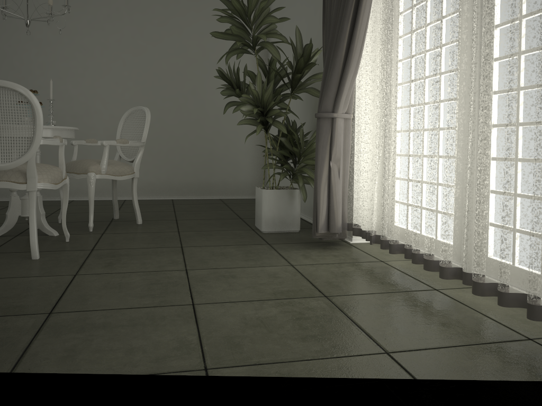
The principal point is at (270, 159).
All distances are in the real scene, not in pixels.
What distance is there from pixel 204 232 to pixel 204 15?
3444 millimetres

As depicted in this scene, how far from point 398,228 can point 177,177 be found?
3.97 meters

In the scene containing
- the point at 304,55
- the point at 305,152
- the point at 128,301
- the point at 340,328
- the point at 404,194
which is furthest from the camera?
the point at 305,152

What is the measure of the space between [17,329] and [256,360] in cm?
94

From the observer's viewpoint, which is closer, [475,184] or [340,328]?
[340,328]

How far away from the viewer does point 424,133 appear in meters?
2.41

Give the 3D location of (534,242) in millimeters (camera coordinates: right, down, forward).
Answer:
(933, 296, 1656)

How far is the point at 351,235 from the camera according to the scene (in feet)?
11.5

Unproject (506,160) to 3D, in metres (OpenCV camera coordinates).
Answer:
(0.90, 0.01, 1.79)

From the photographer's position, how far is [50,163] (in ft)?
18.9

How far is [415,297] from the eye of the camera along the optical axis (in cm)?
220

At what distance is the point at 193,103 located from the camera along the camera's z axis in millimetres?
6146

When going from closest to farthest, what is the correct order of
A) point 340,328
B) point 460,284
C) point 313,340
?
1. point 313,340
2. point 340,328
3. point 460,284

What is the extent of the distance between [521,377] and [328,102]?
6.79 ft

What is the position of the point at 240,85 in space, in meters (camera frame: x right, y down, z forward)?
(-0.26, -0.62, 3.92)

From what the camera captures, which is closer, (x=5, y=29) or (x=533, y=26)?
(x=533, y=26)

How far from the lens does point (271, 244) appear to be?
3.36 meters

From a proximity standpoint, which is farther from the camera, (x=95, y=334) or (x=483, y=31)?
(x=483, y=31)

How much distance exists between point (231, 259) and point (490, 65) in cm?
182

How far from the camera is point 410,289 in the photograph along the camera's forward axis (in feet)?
7.65

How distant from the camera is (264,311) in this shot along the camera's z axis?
1.99 meters

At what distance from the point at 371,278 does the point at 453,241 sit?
0.54 m

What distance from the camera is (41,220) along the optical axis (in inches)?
140
